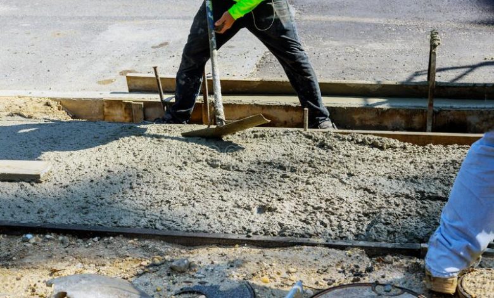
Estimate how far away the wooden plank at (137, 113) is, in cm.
595.3
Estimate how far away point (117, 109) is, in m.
6.10
